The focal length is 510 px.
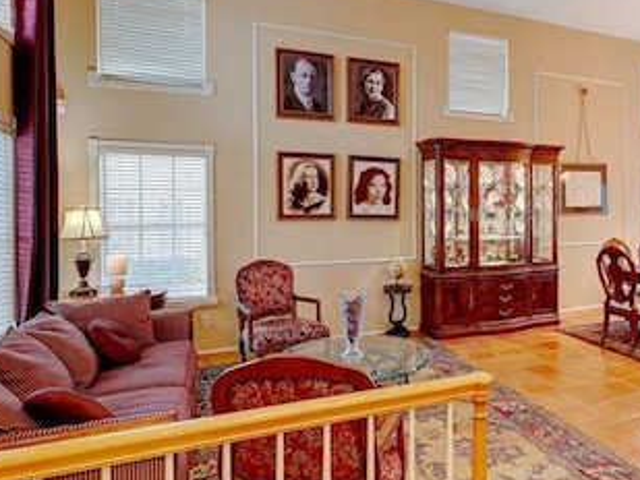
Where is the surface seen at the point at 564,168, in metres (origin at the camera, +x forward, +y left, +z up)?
(6.07, -3.19, 0.93)

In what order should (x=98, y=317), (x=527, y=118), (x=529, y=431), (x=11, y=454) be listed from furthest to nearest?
(x=527, y=118), (x=98, y=317), (x=529, y=431), (x=11, y=454)

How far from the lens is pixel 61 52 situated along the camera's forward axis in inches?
193

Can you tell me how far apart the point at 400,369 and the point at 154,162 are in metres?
3.27

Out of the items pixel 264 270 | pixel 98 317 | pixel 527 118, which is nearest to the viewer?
pixel 98 317

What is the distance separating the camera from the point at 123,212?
513 centimetres

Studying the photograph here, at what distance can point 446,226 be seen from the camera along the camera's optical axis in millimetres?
5509

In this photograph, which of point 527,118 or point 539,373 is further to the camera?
point 527,118

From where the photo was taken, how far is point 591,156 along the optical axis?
615 cm

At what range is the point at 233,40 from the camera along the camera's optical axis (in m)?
5.18

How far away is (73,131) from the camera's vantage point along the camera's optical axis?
496 centimetres

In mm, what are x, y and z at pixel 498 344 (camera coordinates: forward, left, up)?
(5093, -1889, -1083)

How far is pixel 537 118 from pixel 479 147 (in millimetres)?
1242

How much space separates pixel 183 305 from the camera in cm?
519

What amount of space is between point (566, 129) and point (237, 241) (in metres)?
4.28

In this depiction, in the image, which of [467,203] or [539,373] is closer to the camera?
[539,373]

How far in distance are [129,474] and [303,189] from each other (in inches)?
138

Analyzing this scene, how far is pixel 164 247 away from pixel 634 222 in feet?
19.2

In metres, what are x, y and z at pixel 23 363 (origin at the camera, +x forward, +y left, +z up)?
(2.70, 1.26, -0.54)

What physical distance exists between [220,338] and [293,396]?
3.76 metres

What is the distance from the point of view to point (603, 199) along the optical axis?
6204mm

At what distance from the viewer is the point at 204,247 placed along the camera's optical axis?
5270 mm
